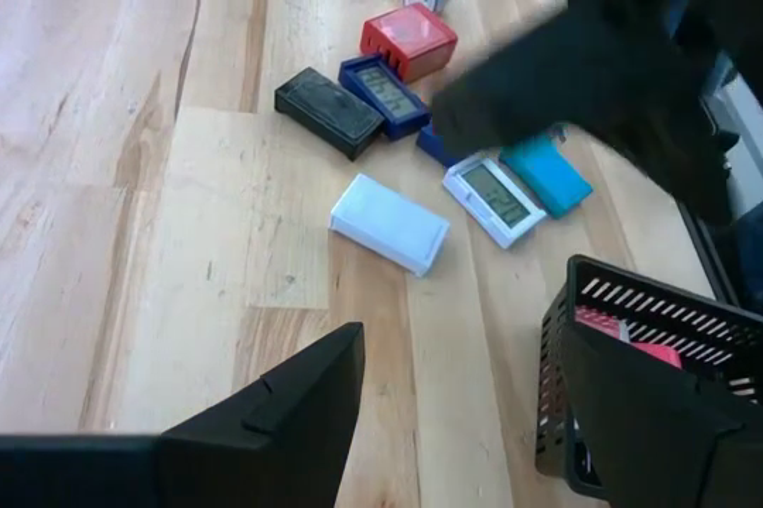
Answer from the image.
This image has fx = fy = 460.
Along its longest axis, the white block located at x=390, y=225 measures 61 mm.
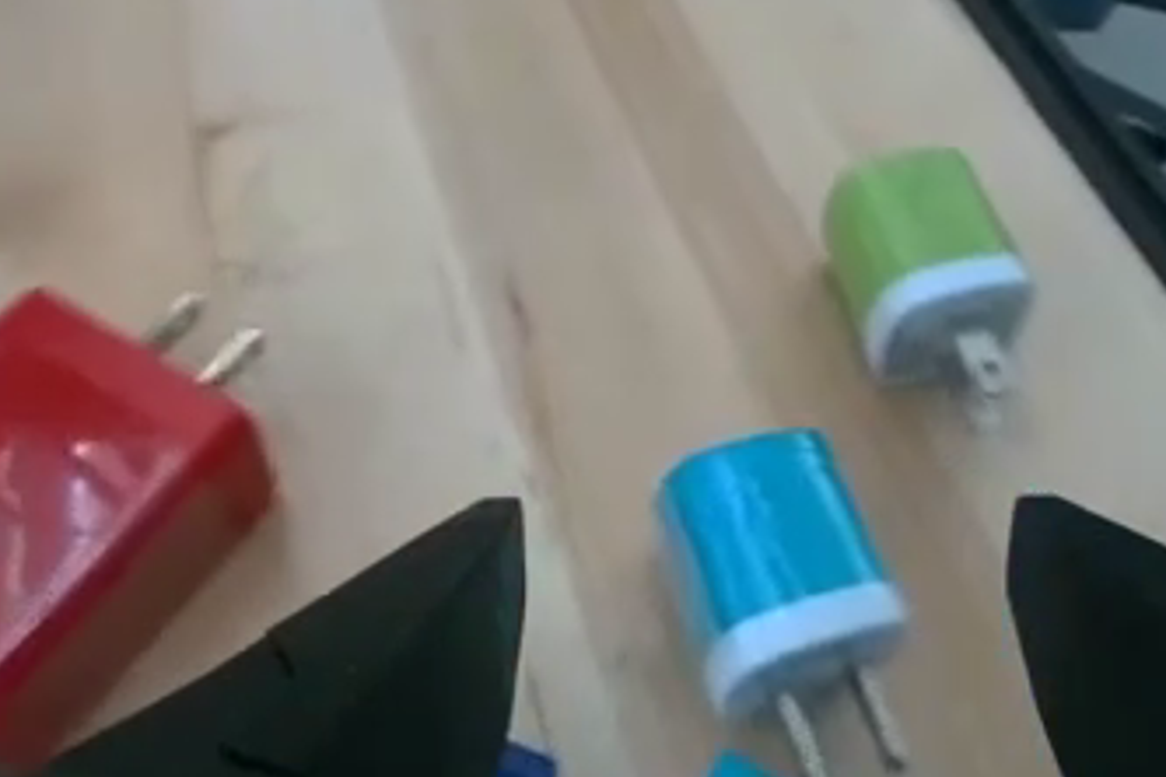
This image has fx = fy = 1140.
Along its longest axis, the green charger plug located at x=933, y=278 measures 53 mm.
